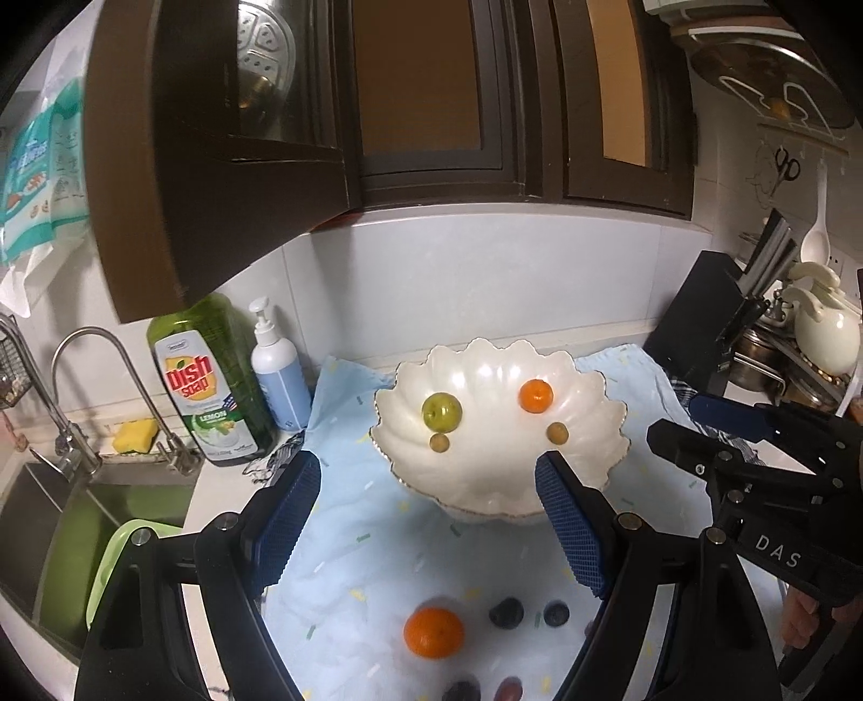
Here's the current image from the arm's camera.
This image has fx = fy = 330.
Using column numbers that increase to the right, is the column of the pump bottle near column 281, row 372 the bigger number compared with the green fruit near column 441, row 411?

no

To push the dish soap bottle near column 216, row 389 aside, should the gripper travel along the right or left part of the frame?

left

